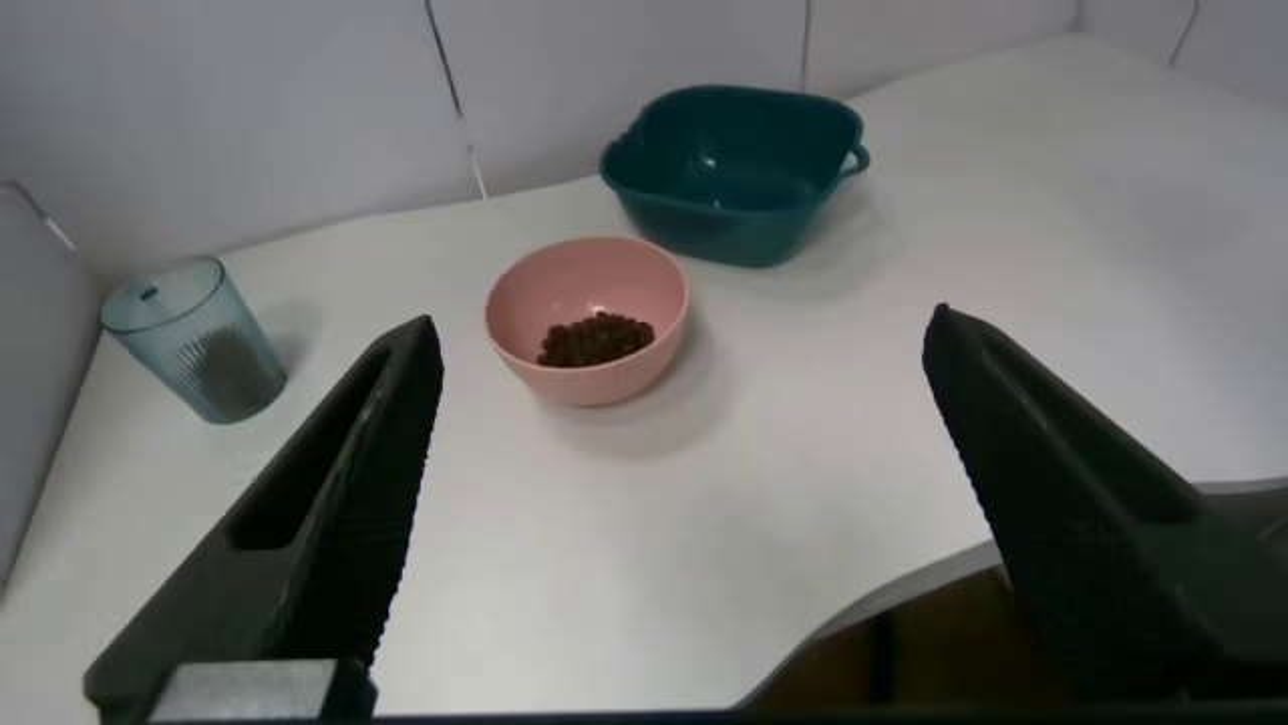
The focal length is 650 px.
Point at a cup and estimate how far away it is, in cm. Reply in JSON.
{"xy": [196, 345], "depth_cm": 44.8}
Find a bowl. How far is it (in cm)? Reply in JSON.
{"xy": [528, 299], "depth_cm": 50.1}
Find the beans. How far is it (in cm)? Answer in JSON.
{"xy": [594, 337], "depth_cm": 48.9}
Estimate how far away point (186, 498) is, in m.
0.456
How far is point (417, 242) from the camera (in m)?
0.652
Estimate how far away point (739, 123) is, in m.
0.641
